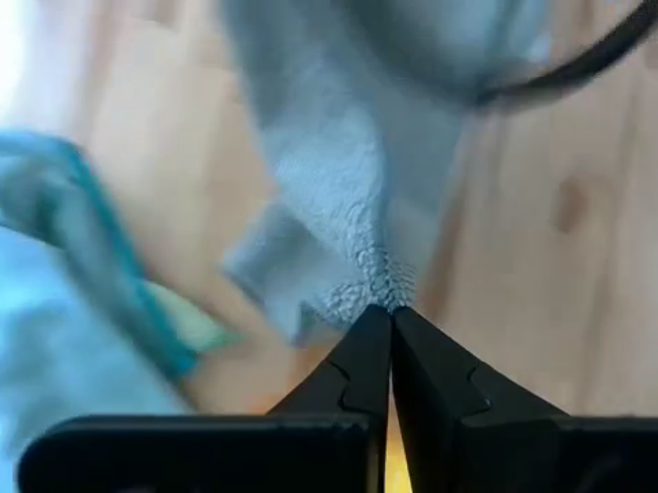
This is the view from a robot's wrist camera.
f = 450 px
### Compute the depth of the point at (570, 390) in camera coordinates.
26.5 cm.

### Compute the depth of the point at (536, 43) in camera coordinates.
28.1 cm.

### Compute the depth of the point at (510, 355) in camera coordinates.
27.1 cm.

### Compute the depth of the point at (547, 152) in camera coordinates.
27.6 cm.

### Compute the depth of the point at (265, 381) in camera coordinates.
28.8 cm.

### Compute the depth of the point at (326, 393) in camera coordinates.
6.3 cm.

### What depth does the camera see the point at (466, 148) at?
28.3 cm.

